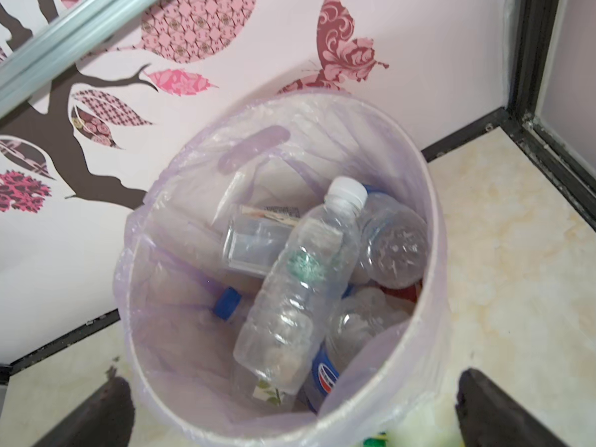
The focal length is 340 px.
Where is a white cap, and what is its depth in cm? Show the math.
Location: (345, 187)
Edge pixels: (331, 182), (366, 199)
Apparent span = √((366 - 331)² + (199 - 182)²) = 39 px
Actual span ≈ 3.2 cm
Depth = focal length · actual span / apparent span = 340 · 3.2 / 39 = 27.9 cm
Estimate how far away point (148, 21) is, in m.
0.359
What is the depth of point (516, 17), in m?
0.457
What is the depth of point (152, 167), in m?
0.505
